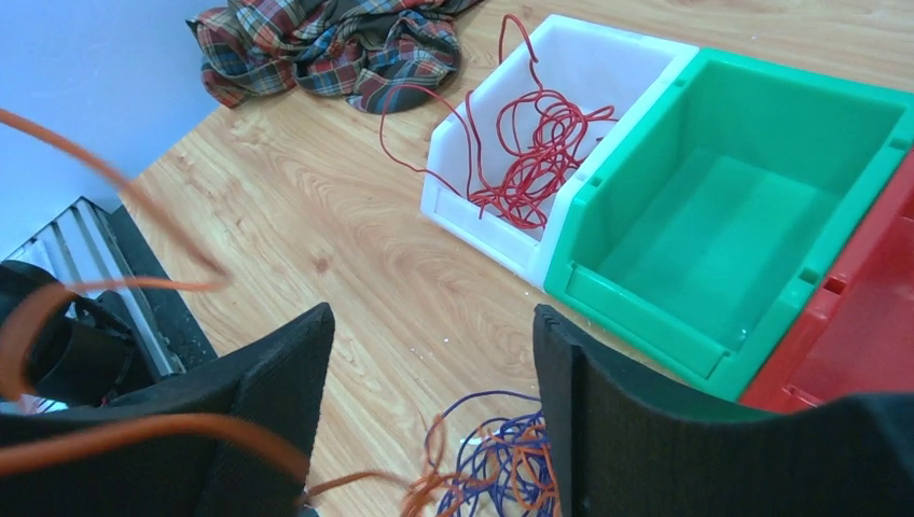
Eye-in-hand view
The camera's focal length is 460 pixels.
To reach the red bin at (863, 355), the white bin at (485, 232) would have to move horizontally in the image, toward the right.
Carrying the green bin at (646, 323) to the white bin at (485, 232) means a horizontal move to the left in the frame.
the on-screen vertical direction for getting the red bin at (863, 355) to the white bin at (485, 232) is up
